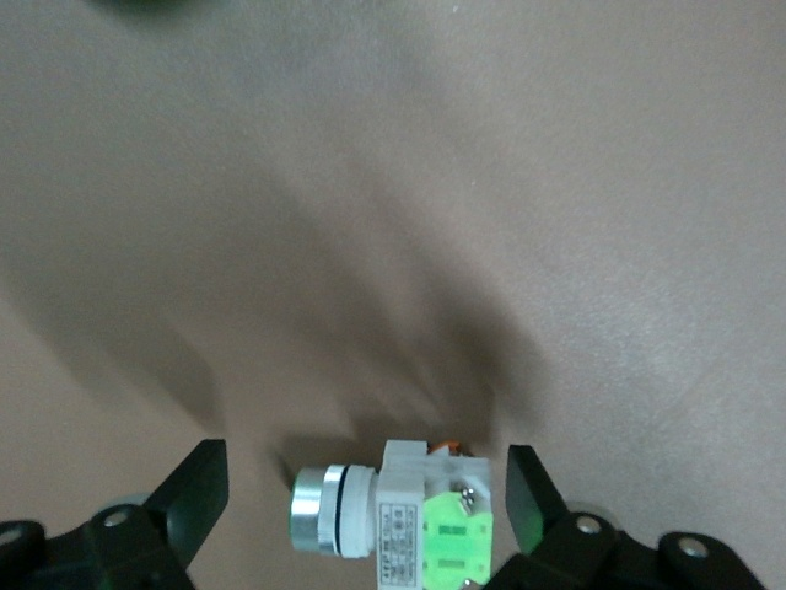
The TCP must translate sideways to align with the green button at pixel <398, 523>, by 1.1 cm to the right.
